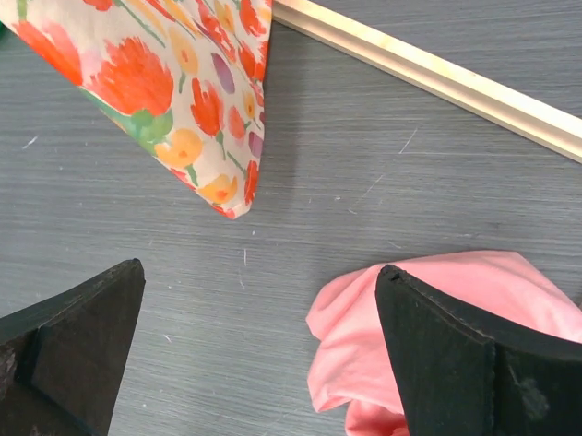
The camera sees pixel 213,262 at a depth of 391mm.
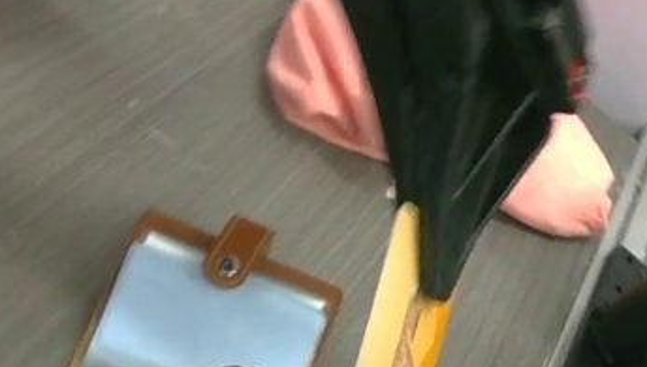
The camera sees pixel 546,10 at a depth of 251mm.
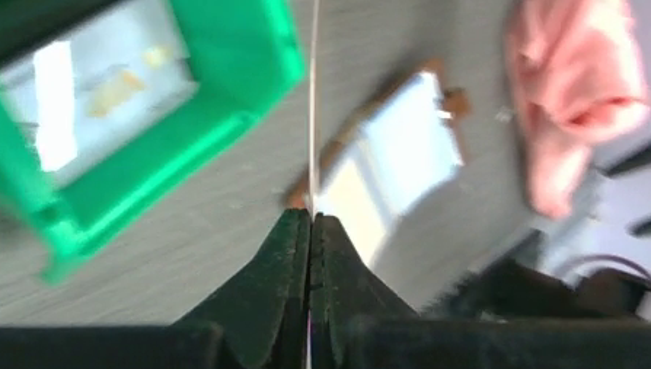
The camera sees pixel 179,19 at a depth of 268mm.
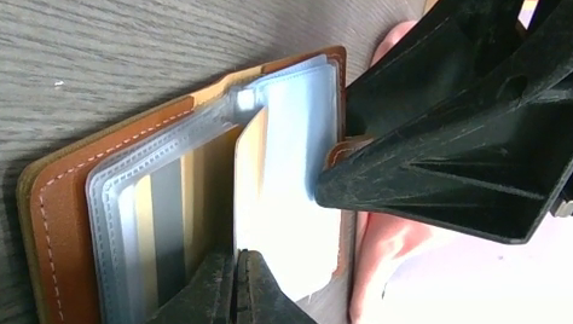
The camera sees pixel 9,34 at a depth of 84mm.
